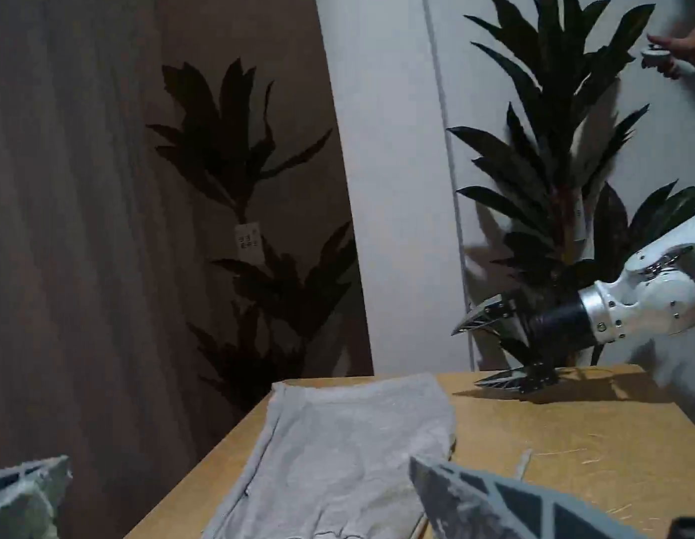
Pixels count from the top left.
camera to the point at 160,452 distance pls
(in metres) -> 1.248 m.
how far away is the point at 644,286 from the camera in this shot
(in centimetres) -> It's about 60.2 cm away.
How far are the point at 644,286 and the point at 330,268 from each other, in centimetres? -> About 95.2 cm.
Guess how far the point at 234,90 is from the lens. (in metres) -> It's roughly 1.325 m from the lens.
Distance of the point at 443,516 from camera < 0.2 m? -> Yes
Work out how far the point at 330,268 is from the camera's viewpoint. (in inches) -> Maybe 57.7 in.
